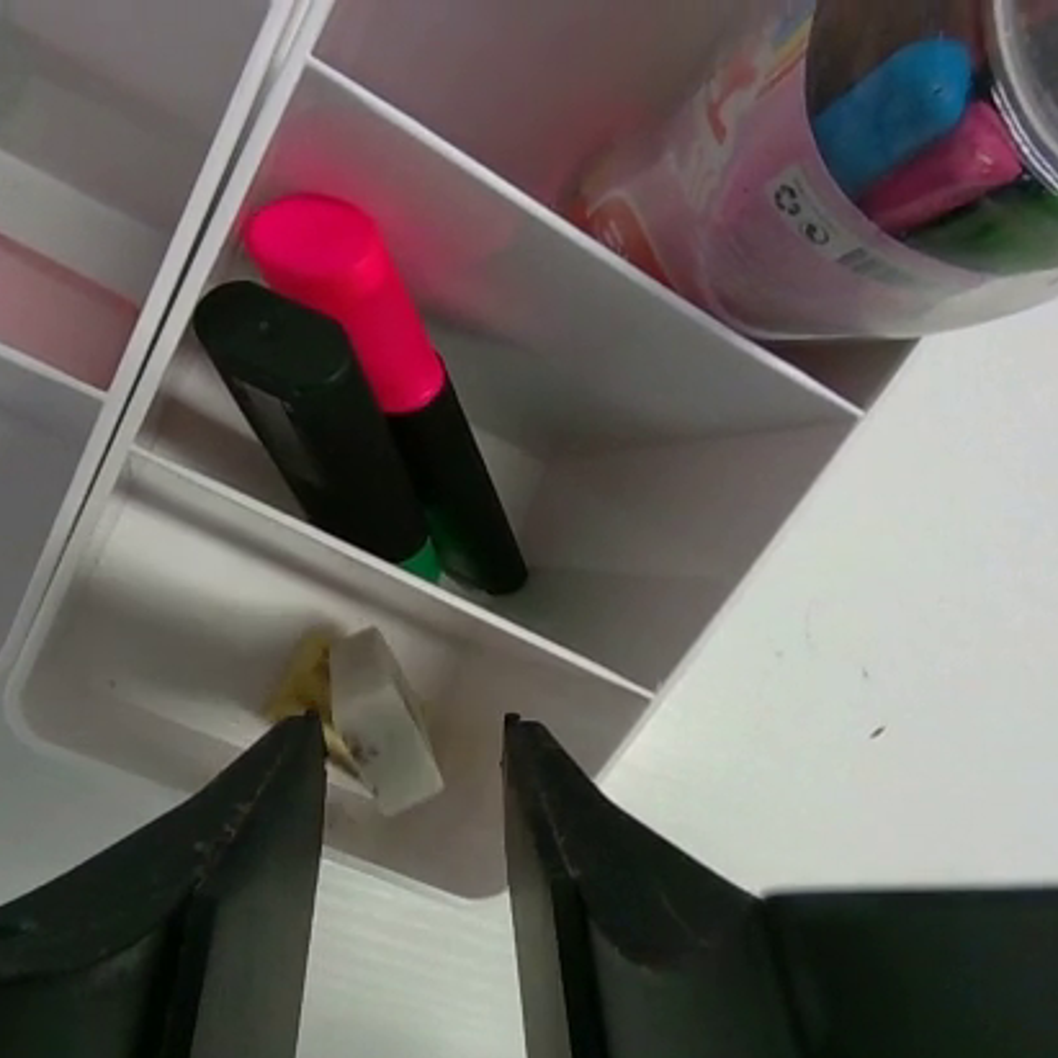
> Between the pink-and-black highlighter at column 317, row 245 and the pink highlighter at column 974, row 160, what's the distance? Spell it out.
Nine centimetres
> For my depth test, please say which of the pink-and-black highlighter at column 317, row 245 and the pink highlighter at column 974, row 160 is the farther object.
The pink-and-black highlighter
